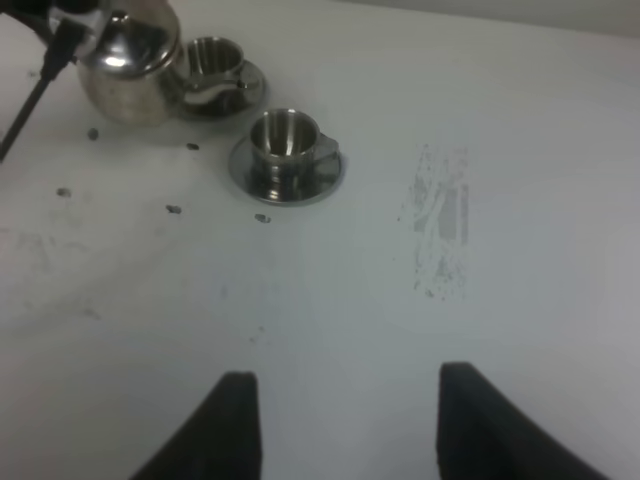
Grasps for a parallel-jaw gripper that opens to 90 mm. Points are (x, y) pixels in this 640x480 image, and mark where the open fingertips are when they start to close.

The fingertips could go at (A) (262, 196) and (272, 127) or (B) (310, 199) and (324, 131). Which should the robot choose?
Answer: A

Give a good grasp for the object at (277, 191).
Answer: [[235, 172], [340, 166]]

